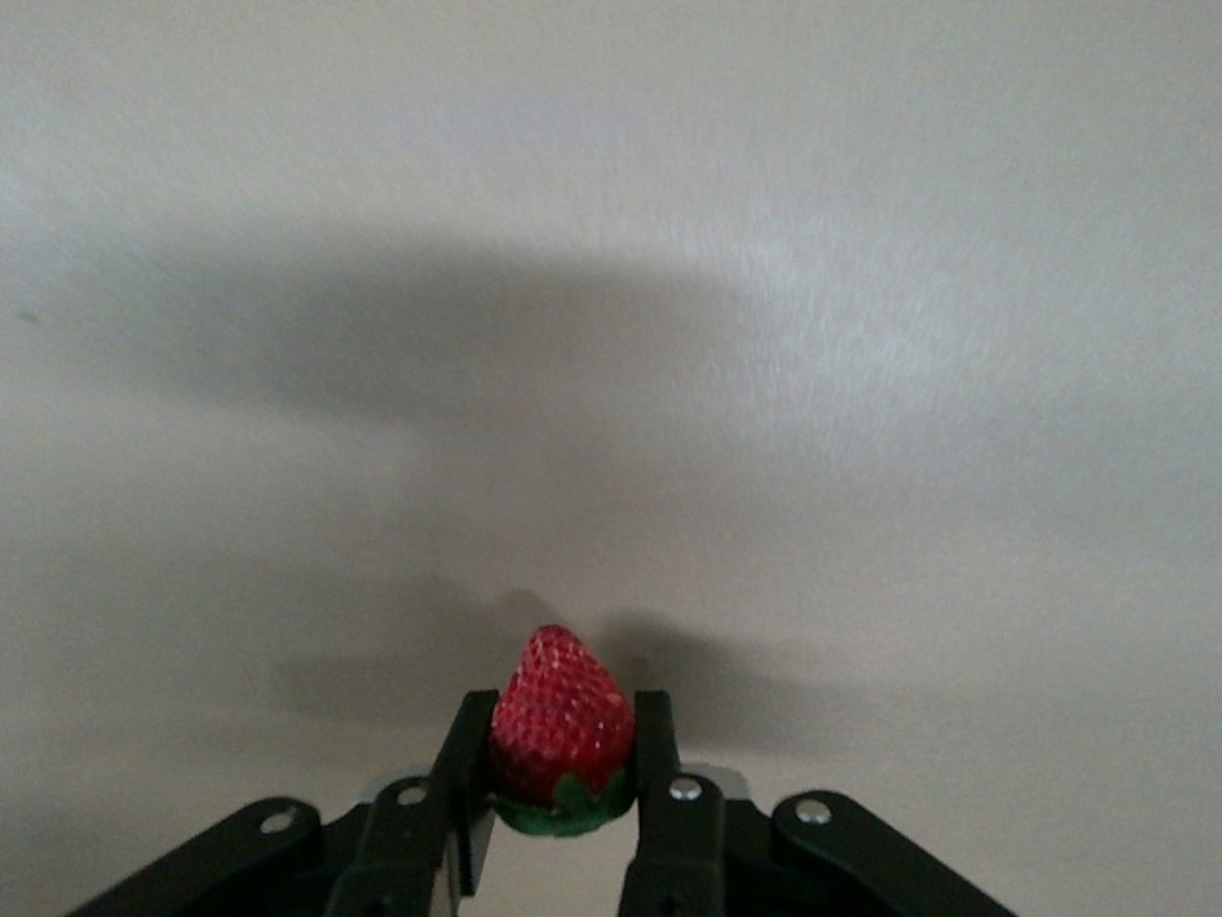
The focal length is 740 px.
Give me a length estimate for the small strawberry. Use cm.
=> roughly 3.9 cm
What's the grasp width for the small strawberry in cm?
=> roughly 2.7 cm
